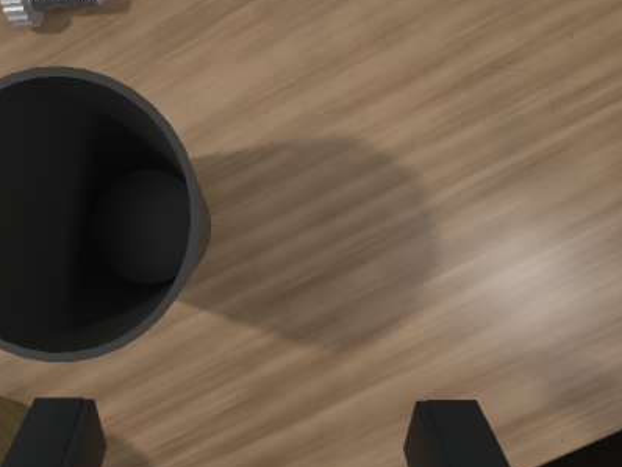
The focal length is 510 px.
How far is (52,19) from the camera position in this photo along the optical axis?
0.252 meters

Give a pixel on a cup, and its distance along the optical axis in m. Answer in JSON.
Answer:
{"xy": [60, 214], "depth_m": 0.217}

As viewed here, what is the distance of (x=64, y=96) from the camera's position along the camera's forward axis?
16.1 cm

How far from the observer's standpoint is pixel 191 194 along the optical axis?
0.149 metres

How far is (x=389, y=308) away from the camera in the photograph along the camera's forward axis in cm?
25.6

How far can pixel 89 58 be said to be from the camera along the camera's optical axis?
0.827 feet

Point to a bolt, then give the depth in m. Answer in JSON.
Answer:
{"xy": [35, 0], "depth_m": 0.236}

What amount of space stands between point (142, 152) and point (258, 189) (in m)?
0.061

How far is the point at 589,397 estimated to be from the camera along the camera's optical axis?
25.9cm

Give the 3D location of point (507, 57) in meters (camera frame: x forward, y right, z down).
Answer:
(0.261, 0.091, -0.083)

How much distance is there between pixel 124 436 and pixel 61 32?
0.210 meters

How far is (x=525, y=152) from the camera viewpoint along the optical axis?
0.854 ft

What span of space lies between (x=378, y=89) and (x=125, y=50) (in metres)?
0.128

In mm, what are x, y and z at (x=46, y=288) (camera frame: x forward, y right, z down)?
(189, -105, 21)

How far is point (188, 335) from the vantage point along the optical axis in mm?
251
